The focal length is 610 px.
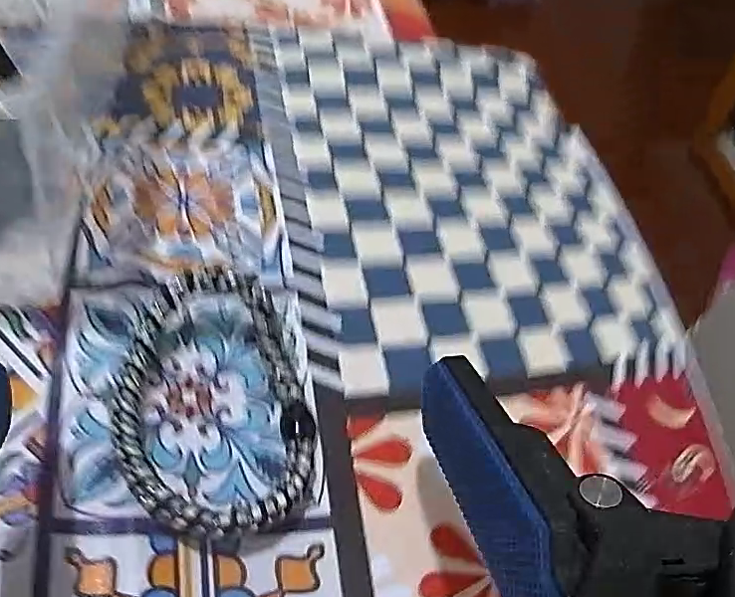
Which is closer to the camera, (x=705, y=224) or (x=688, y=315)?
(x=688, y=315)

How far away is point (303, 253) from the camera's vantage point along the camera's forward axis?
7.25 inches

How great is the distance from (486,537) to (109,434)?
3.50 inches

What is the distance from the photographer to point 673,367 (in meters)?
0.19

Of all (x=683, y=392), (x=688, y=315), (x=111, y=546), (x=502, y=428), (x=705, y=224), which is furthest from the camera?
(x=705, y=224)

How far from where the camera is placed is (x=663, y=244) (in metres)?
1.00

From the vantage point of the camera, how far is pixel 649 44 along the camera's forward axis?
141.8 centimetres

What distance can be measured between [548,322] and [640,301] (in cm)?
4.3

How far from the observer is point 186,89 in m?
0.22

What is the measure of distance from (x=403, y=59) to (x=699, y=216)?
101.9 centimetres

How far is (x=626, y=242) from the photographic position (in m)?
0.22

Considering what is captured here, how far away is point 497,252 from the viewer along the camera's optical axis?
0.662ft

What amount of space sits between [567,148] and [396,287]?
0.11 m

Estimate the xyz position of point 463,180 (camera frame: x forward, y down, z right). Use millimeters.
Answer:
(220, -41, 36)

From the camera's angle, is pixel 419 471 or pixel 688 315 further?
pixel 688 315

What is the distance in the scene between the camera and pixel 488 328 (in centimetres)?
18.2

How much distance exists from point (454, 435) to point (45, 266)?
0.10m

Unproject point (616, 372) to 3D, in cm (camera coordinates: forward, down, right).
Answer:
(18.2, 2.5, 7.9)

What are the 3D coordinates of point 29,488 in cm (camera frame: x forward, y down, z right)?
(12.0, 4.6, -7.3)

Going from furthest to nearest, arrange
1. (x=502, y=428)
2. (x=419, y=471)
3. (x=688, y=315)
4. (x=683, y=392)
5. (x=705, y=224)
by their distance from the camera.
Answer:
(x=705, y=224) > (x=688, y=315) > (x=683, y=392) > (x=419, y=471) > (x=502, y=428)

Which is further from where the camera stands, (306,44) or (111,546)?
(306,44)

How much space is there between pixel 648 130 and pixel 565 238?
3.813 ft

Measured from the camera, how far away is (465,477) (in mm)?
101
